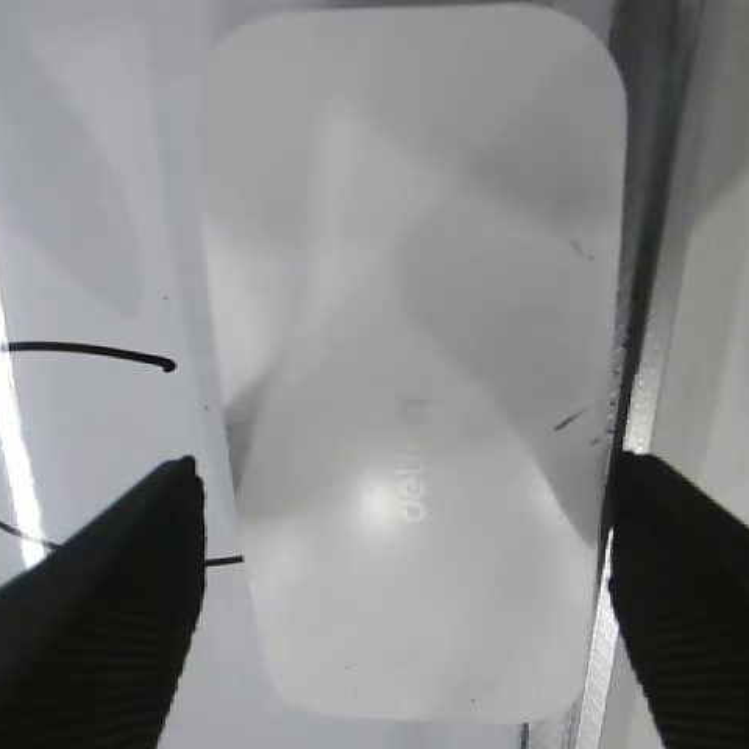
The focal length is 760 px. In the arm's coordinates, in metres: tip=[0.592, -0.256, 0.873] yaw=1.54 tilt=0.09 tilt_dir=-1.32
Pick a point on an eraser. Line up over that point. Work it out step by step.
Eraser: at (415, 345)
Spot straight below the gripper: (404, 496)
Gap right in the picture ≈ 0.001 m
Gap up in the picture ≈ 0.026 m
Picture right, in the arm's axes = (cos(yaw), sin(yaw)) = (cos(1.54), sin(1.54)) = (0.031, 1.000)
Picture up, in the arm's axes = (-sin(yaw), cos(yaw)) = (-1.000, 0.031)
Move = gap right × picture right + gap up × picture up = 0.001 × (0.031, 1.000) + 0.026 × (-1.000, 0.031) = (-0.026, 0.002) m
Goal = tip + move = (0.592, -0.256) + (-0.026, 0.002) = (0.566, -0.254) m
Length of the move = √((-0.026)² + 0.002²) = 0.026 m
Lined up before moving (within 0.02 m)? 0.026 ≥ 0.02, so no
